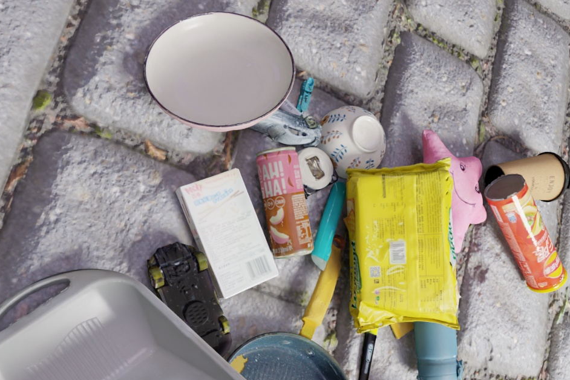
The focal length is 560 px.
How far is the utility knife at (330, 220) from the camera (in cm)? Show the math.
Opposite edges: (340, 180), (316, 266)
Real size across the view ≈ 13.0 cm
Apparent size = sqrt((340 - 316)^2 + (266 - 180)^2) = 89 px
Depth = focal length * real size / apparent size = 560 * 13.0 / 89 = 81.8 cm
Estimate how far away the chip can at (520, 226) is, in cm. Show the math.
Opposite edges: (499, 177), (554, 291)
Real size across the view ≈ 21.5 cm
Apparent size = sqrt((554 - 499)^2 + (291 - 177)^2) = 127 px
Depth = focal length * real size / apparent size = 560 * 21.5 / 127 = 94.8 cm
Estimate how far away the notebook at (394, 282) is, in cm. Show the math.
Opposite edges: (400, 212), (400, 337)
Real size across the view ≈ 19.7 cm
Apparent size = 337 - 212 = 125 px
Depth = focal length * real size / apparent size = 560 * 19.7 / 125 = 88.3 cm
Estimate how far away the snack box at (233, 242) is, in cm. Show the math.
Opposite edges: (206, 178), (249, 288)
Real size across the view ≈ 15.7 cm
Apparent size = sqrt((249 - 206)^2 + (288 - 178)^2) = 118 px
Depth = focal length * real size / apparent size = 560 * 15.7 / 118 = 74.5 cm
